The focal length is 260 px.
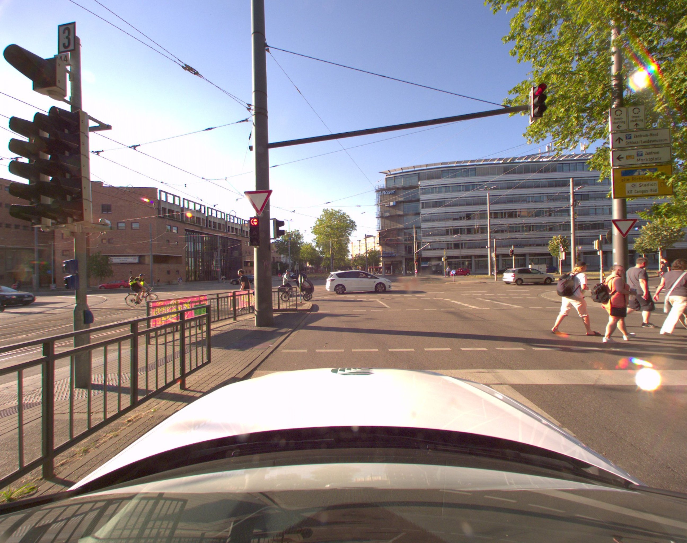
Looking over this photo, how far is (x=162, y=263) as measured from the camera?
5926 cm

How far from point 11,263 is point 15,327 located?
71.9m

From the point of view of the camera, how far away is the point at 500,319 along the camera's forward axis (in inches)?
307

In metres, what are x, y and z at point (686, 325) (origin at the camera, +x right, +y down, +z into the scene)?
(7.87, 1.29, 5.99)

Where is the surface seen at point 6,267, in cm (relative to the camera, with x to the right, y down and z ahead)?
(-6877, -49, 5177)

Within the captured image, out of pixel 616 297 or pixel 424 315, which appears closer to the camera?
pixel 616 297

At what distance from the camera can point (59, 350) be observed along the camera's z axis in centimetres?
579

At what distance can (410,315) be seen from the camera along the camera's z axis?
8725 millimetres

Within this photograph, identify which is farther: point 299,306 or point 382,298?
point 382,298

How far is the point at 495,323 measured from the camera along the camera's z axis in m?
7.37

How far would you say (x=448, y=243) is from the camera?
5961 centimetres

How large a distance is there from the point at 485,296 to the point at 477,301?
2.49 m

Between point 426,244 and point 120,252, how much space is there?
2556 inches

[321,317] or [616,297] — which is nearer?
[616,297]

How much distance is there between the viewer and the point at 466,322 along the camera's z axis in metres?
7.47

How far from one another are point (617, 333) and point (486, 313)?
348 cm

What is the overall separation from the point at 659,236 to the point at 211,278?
78335 mm

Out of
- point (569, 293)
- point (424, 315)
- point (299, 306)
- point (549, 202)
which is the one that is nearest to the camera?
point (569, 293)

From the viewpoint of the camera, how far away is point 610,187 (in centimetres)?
1023

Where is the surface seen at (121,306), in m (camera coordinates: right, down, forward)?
(-12.78, 2.06, 14.49)

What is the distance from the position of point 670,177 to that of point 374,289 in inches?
561

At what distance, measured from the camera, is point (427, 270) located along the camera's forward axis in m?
62.0

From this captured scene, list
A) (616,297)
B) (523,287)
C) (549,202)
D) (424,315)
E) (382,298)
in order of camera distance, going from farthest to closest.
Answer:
(549,202) → (523,287) → (382,298) → (424,315) → (616,297)
